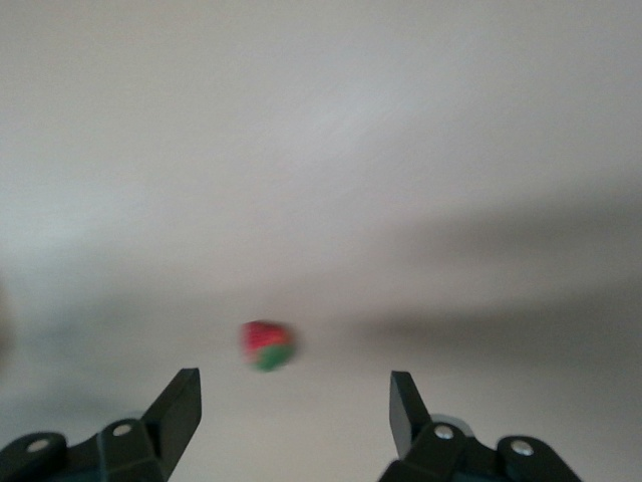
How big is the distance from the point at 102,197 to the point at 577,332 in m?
0.353

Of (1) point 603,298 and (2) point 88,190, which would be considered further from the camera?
(2) point 88,190

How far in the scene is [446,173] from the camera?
0.766 feet

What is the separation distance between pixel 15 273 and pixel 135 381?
0.514 feet

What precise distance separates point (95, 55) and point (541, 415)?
0.402 metres

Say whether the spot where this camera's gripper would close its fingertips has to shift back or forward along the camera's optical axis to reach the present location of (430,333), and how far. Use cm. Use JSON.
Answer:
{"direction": "forward", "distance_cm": 8.9}

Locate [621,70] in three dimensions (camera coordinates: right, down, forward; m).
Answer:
(0.154, -0.089, 0.200)

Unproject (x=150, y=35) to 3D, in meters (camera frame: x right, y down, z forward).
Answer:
(-0.124, -0.148, 0.276)

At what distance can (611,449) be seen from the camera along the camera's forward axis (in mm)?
232

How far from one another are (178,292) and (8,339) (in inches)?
8.48

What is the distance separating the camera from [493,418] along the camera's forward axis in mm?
250

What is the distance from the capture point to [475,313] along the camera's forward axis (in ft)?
0.796

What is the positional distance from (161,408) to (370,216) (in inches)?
6.63

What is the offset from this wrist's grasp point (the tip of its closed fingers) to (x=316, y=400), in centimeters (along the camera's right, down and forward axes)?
(0.6, 5.7, 12.4)

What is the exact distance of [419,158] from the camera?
9.32 inches

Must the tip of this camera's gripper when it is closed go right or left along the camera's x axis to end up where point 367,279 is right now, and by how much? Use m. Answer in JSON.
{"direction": "right", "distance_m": 0.040}

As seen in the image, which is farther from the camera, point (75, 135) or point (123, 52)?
point (75, 135)

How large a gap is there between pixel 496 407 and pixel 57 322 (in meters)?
0.374

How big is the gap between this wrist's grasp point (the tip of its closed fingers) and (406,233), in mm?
124

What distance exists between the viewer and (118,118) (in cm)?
29.7

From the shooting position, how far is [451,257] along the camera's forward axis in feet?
0.791

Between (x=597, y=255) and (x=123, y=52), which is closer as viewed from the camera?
(x=597, y=255)

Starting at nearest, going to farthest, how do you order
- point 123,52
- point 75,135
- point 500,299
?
point 500,299, point 123,52, point 75,135

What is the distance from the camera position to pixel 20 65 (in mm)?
315

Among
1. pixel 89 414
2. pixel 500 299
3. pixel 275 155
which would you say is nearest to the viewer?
pixel 500 299

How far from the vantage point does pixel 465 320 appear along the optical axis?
24.5cm

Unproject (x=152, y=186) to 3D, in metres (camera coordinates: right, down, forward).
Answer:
(-0.132, -0.043, 0.298)
